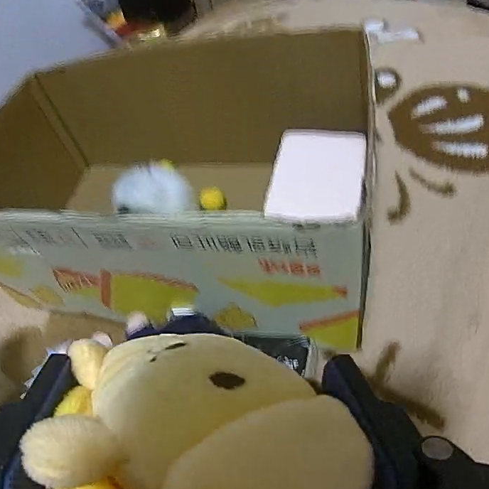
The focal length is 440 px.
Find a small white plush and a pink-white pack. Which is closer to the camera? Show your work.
Small white plush: at (149, 189), depth ≈ 27.7 cm
Pink-white pack: at (316, 185), depth ≈ 22.3 cm
Comparison: 22.3 < 27.7
Closer to the camera: pink-white pack
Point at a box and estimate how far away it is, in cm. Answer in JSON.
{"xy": [174, 267], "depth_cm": 19.1}
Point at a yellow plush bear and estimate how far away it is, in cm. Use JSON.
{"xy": [202, 452], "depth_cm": 6.5}
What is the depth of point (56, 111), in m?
0.327
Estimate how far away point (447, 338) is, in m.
0.204
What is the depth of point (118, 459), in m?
0.067
